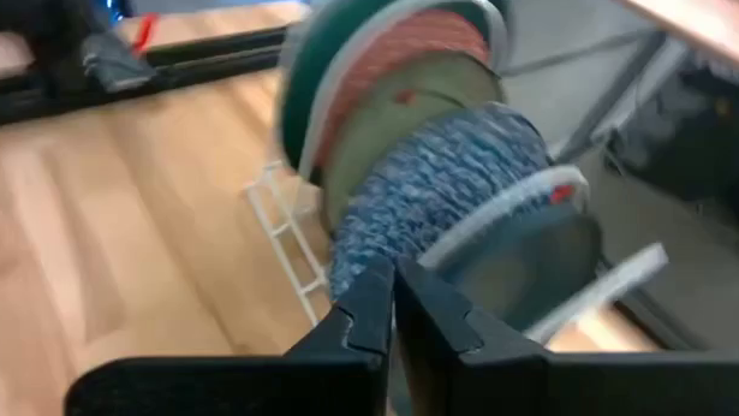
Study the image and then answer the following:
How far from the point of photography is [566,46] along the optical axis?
9.920 feet

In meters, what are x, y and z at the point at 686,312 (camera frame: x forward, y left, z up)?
(1.577, -1.284, -0.422)

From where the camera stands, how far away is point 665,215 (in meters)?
1.938

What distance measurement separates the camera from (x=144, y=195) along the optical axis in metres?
0.395

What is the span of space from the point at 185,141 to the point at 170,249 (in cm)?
14.9

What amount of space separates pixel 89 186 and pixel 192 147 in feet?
0.363

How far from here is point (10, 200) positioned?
0.361m

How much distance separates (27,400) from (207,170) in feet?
0.813

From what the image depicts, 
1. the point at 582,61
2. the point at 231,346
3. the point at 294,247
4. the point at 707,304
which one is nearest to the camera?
the point at 231,346

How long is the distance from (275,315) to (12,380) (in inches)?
7.44

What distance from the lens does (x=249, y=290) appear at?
354mm

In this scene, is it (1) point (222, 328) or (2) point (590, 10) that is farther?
(2) point (590, 10)

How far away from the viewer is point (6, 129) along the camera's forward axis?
410 millimetres

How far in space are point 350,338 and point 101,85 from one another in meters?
0.524

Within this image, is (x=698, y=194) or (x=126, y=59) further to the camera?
(x=698, y=194)

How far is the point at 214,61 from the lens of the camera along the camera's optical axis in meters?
0.532

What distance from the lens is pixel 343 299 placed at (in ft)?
0.253

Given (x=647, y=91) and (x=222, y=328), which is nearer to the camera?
(x=222, y=328)

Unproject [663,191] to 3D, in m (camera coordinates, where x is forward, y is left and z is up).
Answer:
(2.049, -1.551, 0.085)

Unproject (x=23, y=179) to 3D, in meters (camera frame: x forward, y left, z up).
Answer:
(0.377, 0.342, 0.028)

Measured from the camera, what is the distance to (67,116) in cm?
43.9

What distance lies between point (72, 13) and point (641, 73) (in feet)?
6.872

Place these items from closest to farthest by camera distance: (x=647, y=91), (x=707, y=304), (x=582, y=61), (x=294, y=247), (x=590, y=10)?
(x=294, y=247) → (x=707, y=304) → (x=647, y=91) → (x=582, y=61) → (x=590, y=10)
